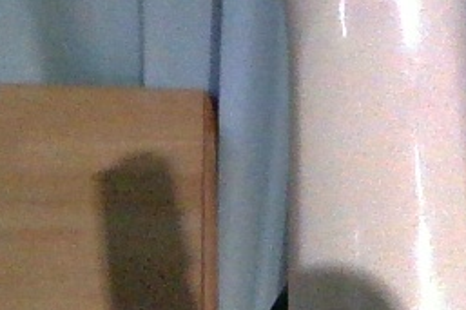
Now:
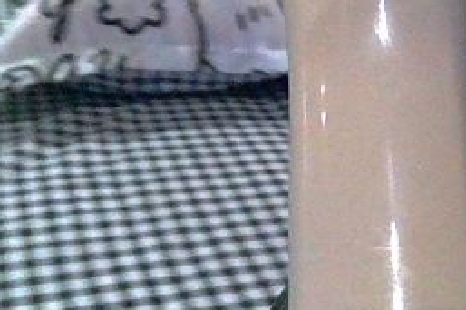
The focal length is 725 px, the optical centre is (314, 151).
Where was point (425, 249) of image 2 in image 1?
moved
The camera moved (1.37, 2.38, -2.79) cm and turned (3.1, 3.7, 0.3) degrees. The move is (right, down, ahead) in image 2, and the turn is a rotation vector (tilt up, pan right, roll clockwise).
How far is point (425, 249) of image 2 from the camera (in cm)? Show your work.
In image 1: it moved, so can't triangulate
Estimated depth ≈ 7.5 cm
